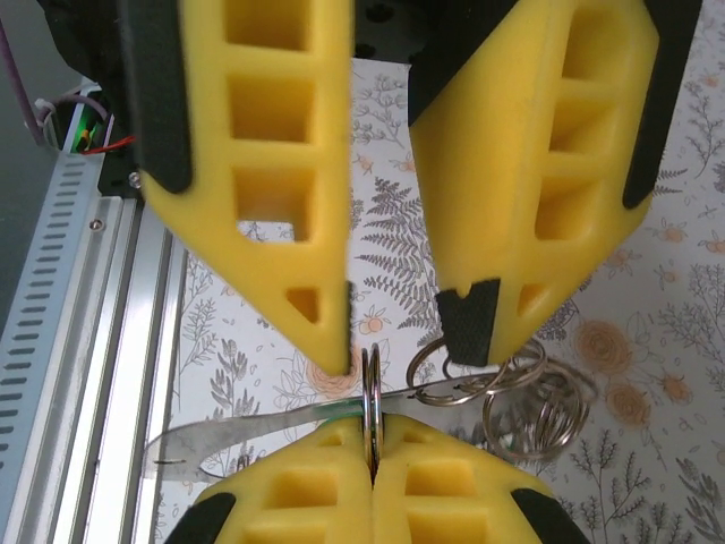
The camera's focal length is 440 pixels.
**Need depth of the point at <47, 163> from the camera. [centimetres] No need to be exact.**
roughly 40 centimetres

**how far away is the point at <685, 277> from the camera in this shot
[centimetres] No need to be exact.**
roughly 35 centimetres

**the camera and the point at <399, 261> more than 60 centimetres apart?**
no

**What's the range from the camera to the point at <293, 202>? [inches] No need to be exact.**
roughly 3 inches

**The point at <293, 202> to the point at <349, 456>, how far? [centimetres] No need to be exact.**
roughly 4 centimetres

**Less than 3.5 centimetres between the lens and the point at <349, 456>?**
no

